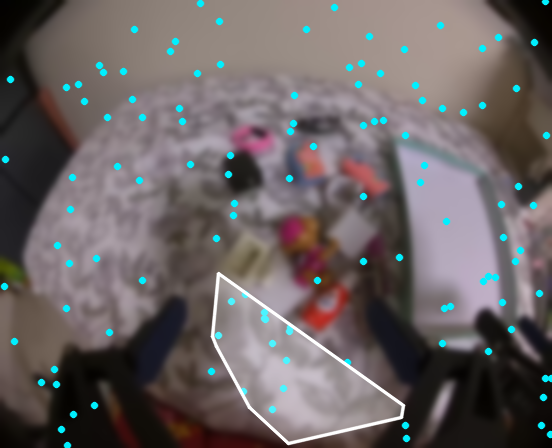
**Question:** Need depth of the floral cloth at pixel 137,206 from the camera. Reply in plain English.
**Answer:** The depth is 28 cm.

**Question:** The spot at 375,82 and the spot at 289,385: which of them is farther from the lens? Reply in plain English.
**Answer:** The farther one is the spot at 375,82.

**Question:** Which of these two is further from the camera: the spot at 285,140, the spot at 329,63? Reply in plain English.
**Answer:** the spot at 329,63

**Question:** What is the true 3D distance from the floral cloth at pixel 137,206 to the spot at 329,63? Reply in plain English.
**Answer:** 54 cm or so.

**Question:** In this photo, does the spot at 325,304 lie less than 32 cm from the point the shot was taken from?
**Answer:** yes

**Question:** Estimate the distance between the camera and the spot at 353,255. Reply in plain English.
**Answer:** Close to 21 cm.

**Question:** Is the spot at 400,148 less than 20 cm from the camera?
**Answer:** no

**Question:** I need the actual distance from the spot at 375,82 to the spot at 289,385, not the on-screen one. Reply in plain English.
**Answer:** Looks like 64 cm.

